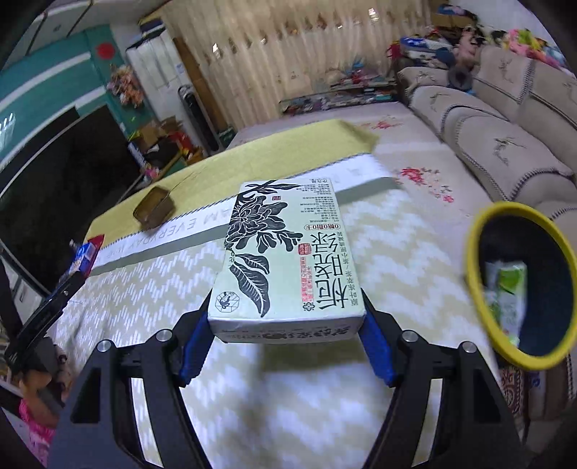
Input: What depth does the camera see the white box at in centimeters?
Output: about 10.4 cm
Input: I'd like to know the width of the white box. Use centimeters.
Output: about 6.7 cm
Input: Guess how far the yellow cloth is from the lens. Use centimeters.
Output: about 31.3 cm
